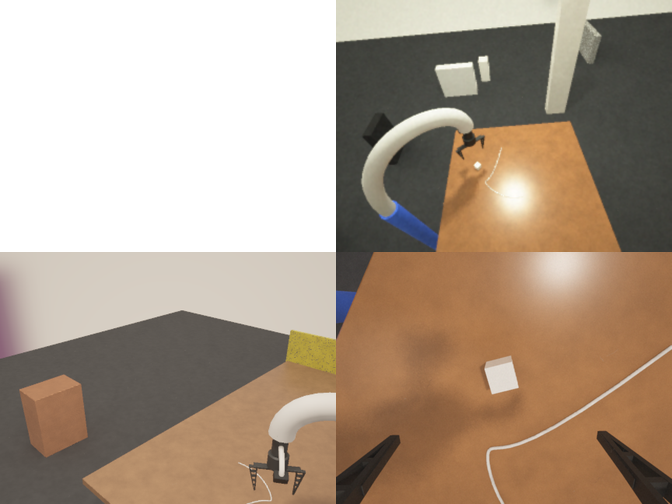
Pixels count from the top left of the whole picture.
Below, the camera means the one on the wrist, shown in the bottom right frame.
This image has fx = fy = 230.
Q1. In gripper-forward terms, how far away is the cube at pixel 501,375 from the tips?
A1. 4.3 in.

